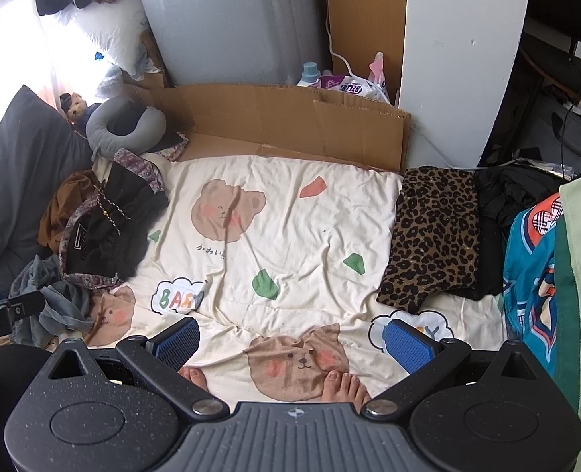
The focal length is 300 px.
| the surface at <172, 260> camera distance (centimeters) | 70.5 |
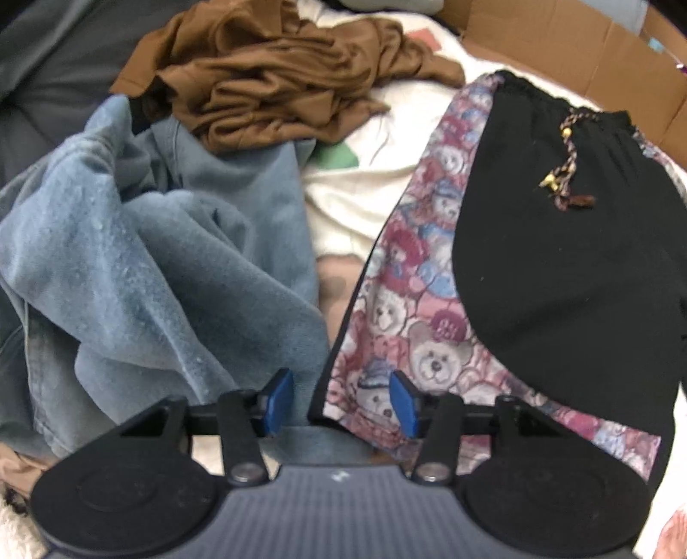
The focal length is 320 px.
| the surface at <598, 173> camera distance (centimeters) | 24.6 |
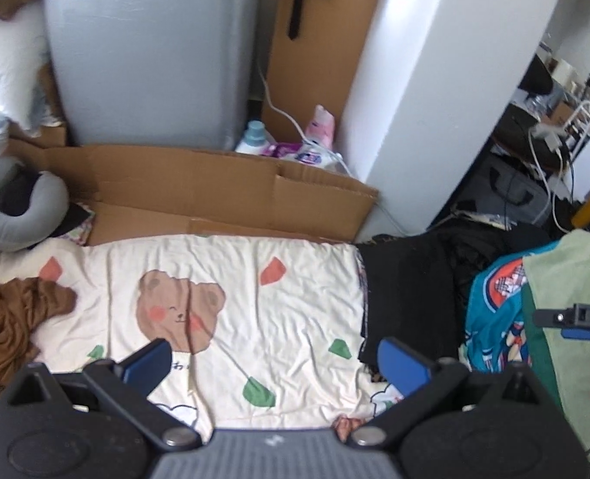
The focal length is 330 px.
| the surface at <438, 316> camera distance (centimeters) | 69.9 |
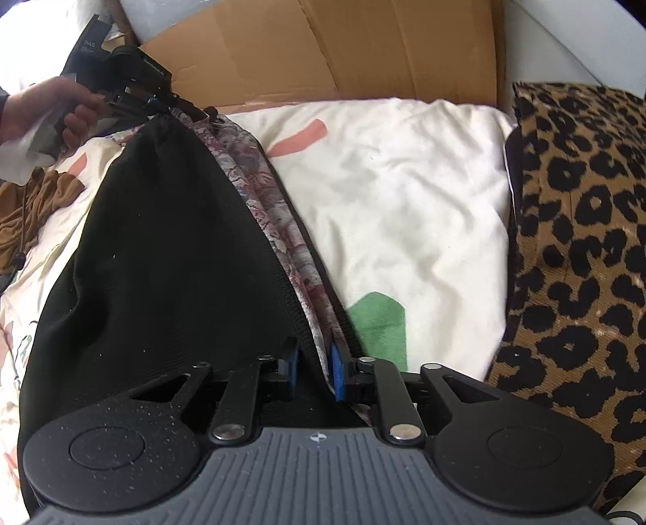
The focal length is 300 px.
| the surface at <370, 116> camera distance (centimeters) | 29.1 |
